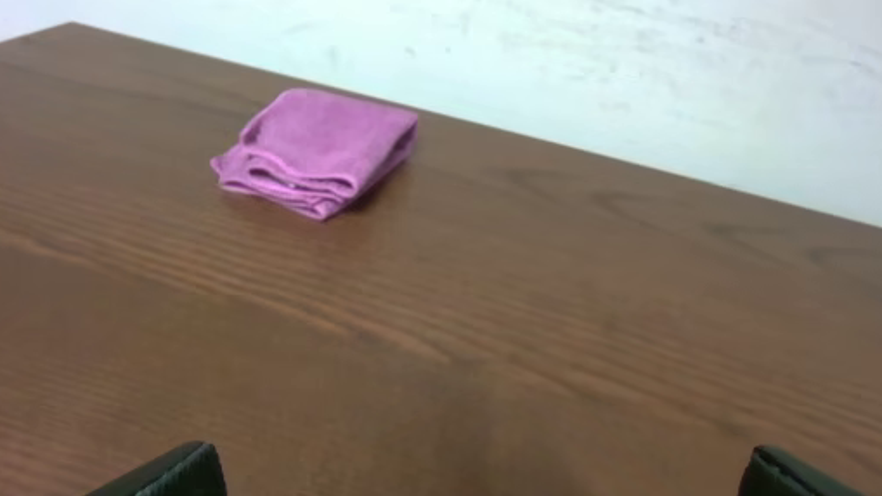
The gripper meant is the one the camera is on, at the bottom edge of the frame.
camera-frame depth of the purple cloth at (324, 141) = 44.3 cm
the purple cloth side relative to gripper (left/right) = Left
